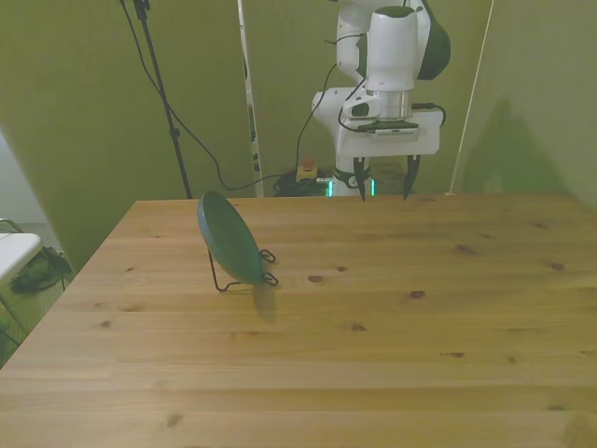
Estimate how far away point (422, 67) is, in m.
0.69
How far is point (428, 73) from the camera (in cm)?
70.4
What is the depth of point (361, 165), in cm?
73.1
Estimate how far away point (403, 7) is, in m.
0.61
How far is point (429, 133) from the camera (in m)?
0.69
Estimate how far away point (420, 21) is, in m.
0.72
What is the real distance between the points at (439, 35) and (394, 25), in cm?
13.8
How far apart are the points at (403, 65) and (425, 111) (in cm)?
10.9
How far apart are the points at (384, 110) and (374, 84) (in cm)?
4.9
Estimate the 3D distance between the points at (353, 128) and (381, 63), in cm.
12.2
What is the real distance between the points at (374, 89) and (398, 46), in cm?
7.7
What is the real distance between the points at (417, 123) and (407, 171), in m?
0.10
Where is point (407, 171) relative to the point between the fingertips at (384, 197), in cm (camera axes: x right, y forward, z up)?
3.6, -4.0, 5.0
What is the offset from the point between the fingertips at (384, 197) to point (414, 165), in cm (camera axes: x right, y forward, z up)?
4.8, -4.6, 6.0
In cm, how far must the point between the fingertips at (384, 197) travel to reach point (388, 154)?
10.0
